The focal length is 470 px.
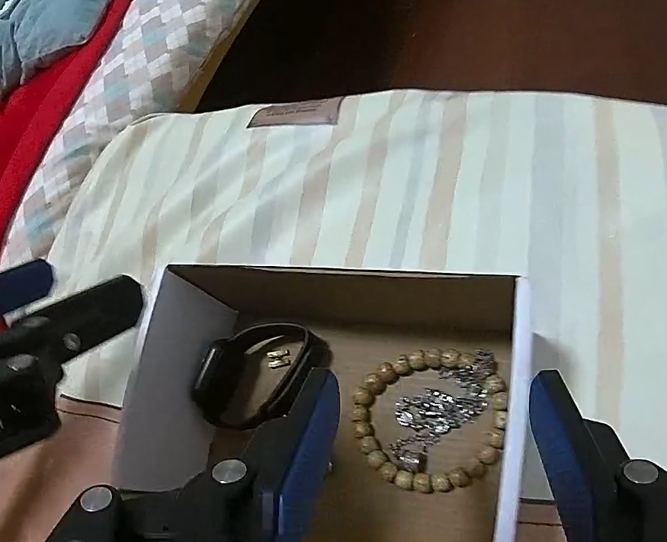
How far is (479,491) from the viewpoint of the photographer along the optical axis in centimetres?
19.3

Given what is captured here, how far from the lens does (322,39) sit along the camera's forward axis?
1111mm

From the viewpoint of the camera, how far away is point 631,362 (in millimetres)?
187

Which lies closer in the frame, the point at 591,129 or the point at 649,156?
the point at 649,156

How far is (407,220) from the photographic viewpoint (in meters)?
0.27

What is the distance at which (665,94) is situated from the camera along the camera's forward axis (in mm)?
690

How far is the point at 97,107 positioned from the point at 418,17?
2.765ft

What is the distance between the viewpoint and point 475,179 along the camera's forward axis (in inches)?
10.20

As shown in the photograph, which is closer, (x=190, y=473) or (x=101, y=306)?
(x=101, y=306)

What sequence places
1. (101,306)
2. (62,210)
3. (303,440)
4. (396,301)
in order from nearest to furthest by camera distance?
(303,440), (101,306), (396,301), (62,210)

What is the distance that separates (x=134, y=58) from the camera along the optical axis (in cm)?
49.6

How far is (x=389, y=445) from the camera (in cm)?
21.8

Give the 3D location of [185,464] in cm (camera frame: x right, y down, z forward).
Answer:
(-8.6, 10.5, 23.7)

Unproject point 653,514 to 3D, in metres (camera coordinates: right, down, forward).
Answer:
(0.051, 0.042, 0.057)

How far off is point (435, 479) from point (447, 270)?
110 millimetres

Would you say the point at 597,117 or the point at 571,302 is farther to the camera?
the point at 597,117

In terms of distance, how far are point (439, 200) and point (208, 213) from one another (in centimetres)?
16.6

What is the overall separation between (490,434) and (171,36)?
0.55 metres

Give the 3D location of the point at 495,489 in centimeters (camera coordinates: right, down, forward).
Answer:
(7.0, 10.2, 19.0)

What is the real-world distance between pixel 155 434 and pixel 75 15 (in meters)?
0.58

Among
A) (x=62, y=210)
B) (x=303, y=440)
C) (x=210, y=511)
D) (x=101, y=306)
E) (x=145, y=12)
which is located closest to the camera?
(x=210, y=511)

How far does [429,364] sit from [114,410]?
0.743 feet

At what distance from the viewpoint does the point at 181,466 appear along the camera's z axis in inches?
9.18
